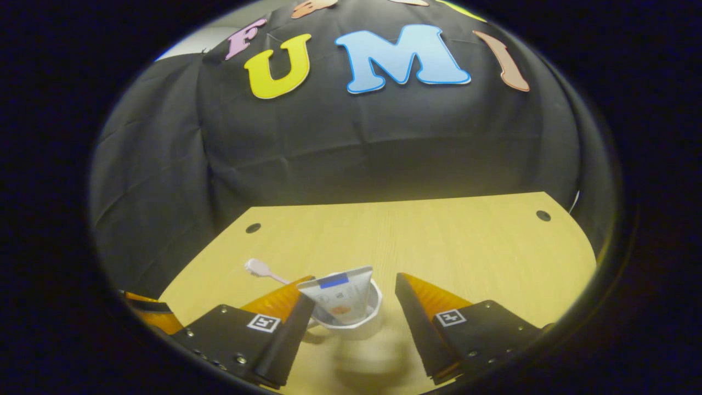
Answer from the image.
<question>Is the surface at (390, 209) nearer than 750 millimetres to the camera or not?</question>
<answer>yep</answer>
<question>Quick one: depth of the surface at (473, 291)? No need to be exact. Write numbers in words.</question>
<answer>one hundred eighty millimetres</answer>
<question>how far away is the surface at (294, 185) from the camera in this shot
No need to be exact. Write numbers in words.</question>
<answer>five hundred seventy millimetres</answer>
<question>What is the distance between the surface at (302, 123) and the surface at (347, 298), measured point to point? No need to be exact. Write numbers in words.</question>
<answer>five hundred seventeen millimetres</answer>
